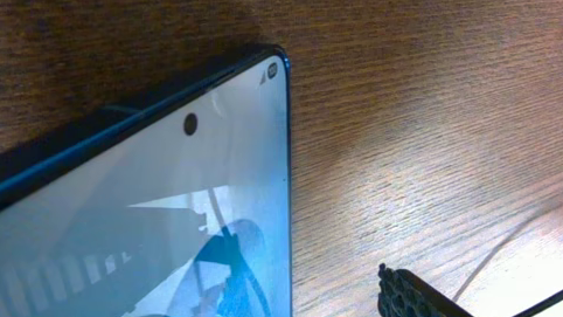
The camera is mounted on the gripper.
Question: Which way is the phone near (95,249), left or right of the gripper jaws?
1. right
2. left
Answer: 2. left

